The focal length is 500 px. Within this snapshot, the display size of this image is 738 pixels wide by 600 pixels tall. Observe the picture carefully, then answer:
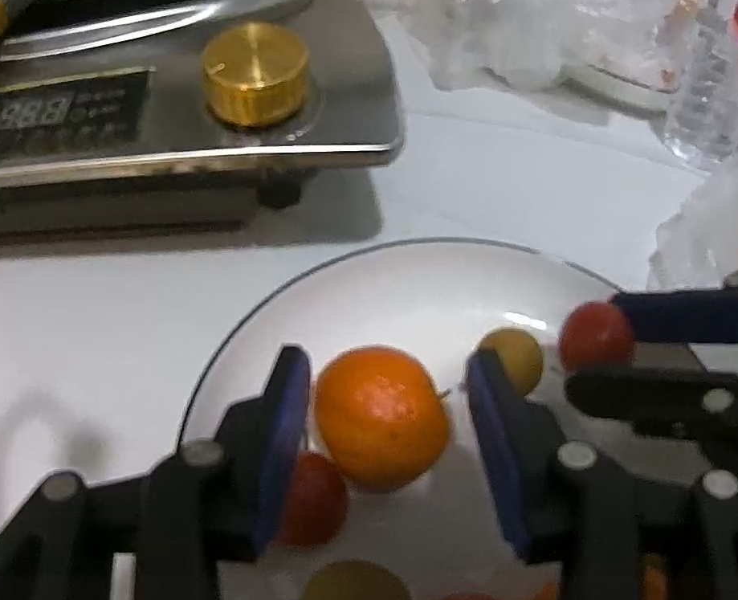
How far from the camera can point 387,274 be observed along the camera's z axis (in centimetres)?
17.9

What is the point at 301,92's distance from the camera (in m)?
0.167

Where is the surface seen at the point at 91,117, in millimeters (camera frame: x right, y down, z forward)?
(-112, -69, 164)

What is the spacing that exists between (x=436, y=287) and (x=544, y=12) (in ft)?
0.811

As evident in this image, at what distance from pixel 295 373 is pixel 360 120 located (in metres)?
0.110

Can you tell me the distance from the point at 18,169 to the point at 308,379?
0.145m

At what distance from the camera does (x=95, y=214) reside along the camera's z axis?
0.713 ft

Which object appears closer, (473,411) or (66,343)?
(473,411)

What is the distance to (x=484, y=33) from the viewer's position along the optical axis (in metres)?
0.326

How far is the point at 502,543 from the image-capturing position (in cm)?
13.4

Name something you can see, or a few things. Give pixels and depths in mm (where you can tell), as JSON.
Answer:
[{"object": "orange", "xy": [381, 417], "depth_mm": 120}, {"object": "red tomato", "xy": [596, 336], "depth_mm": 137}, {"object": "induction cooker", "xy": [148, 124], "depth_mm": 166}, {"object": "yellow fruit", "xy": [514, 357]}, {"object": "water bottle", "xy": [735, 27]}, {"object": "white plate", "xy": [389, 276], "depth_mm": 179}]

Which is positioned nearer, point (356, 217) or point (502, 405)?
point (502, 405)

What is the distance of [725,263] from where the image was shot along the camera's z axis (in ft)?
0.598

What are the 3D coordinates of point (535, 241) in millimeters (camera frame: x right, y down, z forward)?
(85, -29, 241)

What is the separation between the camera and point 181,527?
64mm

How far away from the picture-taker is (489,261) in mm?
184

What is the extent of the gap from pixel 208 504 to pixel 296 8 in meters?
0.260

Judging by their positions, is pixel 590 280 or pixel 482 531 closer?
pixel 482 531
